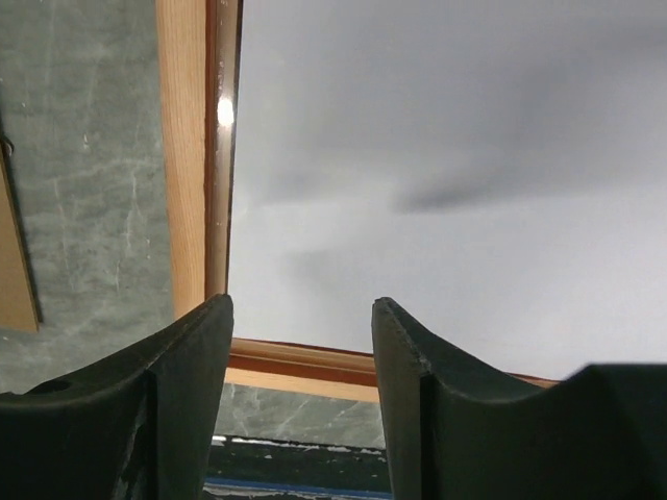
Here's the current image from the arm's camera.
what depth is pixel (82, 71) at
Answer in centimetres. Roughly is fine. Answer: Around 15 centimetres.
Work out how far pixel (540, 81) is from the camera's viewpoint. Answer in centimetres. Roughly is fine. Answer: It's 15 centimetres away.
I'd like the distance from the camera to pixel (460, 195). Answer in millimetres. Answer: 181 millimetres or so.
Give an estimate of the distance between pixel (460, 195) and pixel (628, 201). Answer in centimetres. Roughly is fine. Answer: They're about 7 centimetres apart.
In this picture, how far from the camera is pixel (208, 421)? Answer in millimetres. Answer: Pixel (208, 421) sits about 115 millimetres away.
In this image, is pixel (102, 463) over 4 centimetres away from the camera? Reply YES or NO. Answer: YES
